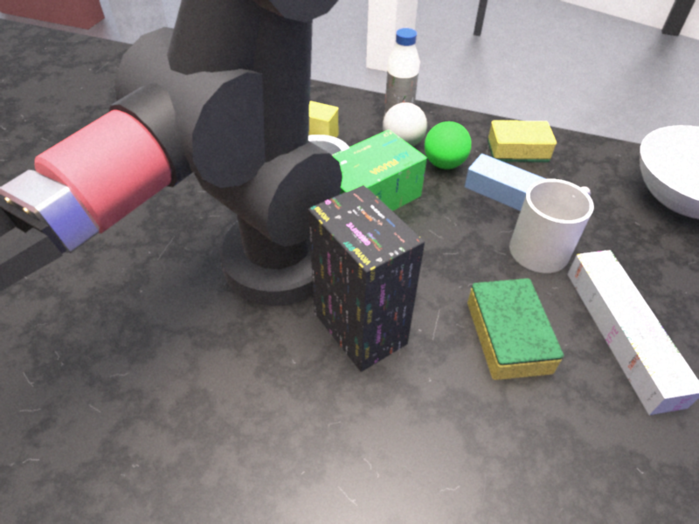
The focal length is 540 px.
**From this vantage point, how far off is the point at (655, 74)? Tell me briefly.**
About 283cm from the camera.

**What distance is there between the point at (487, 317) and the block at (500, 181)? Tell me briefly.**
Around 23cm, point to point.

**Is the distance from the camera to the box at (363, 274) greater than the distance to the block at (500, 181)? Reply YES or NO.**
NO.

